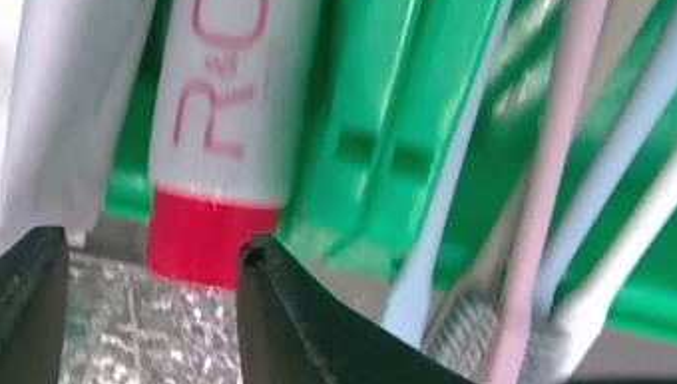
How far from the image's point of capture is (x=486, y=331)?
0.193m

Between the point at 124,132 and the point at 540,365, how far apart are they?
10.3 cm

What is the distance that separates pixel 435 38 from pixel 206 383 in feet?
0.569

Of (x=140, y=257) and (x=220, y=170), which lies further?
(x=140, y=257)

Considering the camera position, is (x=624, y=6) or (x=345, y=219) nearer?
(x=345, y=219)

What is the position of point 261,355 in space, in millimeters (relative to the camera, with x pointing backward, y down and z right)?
(-108, 20, -10)

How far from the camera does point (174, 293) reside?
0.266m

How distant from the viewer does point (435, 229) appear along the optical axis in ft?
0.635

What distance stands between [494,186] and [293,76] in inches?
2.19

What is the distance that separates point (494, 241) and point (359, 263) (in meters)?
0.032

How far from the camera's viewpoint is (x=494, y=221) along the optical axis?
198 millimetres

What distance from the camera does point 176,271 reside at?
0.180m

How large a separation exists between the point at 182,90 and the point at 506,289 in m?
0.080

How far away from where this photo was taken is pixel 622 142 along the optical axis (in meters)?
0.194

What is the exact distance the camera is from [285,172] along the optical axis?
17.5 cm

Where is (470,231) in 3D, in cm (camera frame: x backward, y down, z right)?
(-20.0, 0.8, 2.8)

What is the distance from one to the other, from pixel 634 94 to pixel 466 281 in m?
0.052

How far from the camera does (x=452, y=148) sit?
0.155m

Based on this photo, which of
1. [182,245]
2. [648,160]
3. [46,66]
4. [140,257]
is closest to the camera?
[46,66]

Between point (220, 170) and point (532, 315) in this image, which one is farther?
point (532, 315)

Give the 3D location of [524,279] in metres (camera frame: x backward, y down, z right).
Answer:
(-0.192, 0.018, 0.037)

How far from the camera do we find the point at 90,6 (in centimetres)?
15.4

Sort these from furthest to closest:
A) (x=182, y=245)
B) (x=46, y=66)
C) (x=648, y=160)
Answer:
(x=648, y=160)
(x=182, y=245)
(x=46, y=66)
